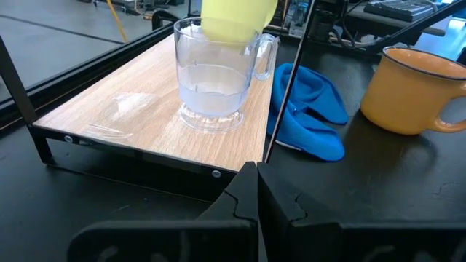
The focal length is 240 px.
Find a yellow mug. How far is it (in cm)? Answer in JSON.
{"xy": [418, 81], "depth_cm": 28.9}
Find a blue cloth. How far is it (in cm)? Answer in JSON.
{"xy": [304, 133], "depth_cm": 28.0}
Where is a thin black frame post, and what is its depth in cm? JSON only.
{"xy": [298, 57], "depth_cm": 12.5}
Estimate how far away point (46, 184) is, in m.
0.207
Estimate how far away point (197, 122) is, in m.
0.218
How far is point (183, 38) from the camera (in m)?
0.169
